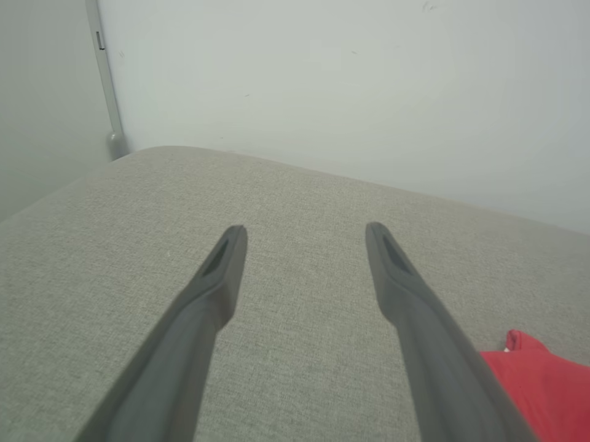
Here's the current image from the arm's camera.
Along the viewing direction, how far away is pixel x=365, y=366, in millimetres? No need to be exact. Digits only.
214

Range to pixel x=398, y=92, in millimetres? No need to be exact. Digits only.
563

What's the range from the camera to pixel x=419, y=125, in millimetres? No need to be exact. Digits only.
584

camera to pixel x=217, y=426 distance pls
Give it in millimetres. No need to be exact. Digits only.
180

